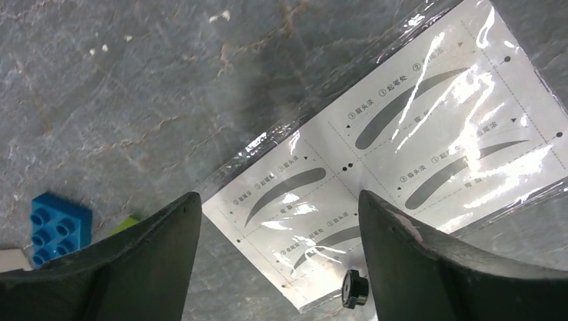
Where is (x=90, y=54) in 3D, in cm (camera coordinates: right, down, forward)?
(-9.0, -4.9, 15.1)

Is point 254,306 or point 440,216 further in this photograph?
point 254,306

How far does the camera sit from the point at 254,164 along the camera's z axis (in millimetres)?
157

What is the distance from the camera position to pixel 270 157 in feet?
0.504

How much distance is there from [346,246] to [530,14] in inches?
4.68

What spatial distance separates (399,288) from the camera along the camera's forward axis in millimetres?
99

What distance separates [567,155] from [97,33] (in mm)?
202

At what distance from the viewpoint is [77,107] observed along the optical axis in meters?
0.165

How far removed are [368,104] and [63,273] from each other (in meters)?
0.114

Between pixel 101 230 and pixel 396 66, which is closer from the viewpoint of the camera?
pixel 396 66

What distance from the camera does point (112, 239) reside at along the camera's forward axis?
0.092 meters

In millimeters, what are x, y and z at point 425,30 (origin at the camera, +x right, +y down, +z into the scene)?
(51, -48, 120)

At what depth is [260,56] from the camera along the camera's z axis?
136mm

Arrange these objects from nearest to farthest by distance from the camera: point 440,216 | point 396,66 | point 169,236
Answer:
point 169,236 < point 396,66 < point 440,216

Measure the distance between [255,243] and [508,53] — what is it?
0.455 feet

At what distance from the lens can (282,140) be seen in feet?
0.489

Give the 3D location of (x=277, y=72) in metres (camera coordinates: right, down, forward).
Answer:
(-0.003, -0.037, 0.137)

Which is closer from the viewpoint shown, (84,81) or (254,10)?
(254,10)

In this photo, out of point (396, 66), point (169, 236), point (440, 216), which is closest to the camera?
point (169, 236)

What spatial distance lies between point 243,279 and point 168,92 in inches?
4.32

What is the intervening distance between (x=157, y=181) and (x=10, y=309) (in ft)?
0.422

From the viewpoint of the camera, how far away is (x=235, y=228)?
17.4 cm

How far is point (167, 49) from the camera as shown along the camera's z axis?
0.470ft
